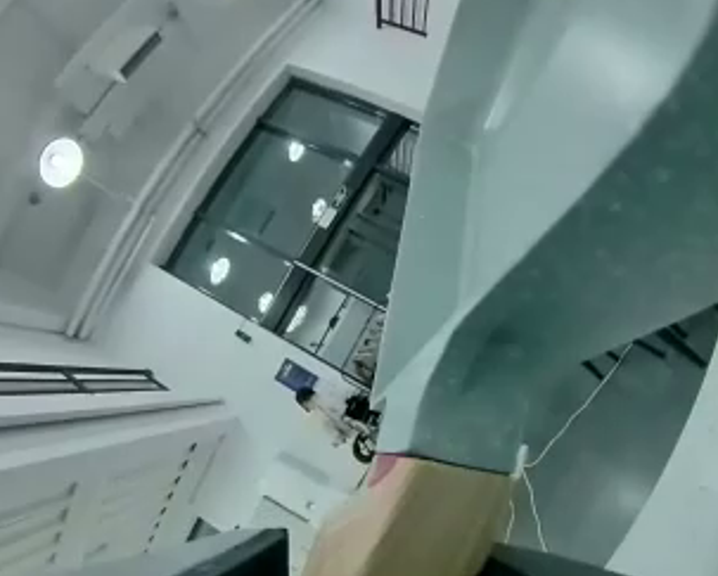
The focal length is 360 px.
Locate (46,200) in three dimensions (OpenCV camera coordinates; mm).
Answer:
(-3997, -1309, 3864)

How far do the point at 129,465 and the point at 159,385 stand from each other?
6.721ft

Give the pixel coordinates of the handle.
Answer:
[382,562]

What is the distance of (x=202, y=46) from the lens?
4.798 meters

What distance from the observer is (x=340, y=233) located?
4.783 meters

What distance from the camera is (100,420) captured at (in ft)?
7.179

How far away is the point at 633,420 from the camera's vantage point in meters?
1.295

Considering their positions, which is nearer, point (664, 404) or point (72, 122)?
point (664, 404)

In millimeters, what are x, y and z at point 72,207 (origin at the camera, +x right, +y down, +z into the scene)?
(-3931, -1273, 4301)

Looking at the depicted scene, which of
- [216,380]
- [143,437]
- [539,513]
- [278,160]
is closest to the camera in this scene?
[539,513]

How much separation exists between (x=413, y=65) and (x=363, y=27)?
1138 millimetres

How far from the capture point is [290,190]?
16.691 feet

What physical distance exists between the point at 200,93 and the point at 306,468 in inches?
215.95

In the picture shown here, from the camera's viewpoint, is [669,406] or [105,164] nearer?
[669,406]

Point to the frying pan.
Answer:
(605, 157)

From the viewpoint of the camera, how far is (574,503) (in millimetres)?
1295

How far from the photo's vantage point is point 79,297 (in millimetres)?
4537

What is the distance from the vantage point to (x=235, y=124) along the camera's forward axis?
498.2 cm

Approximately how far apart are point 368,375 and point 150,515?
321.7 centimetres
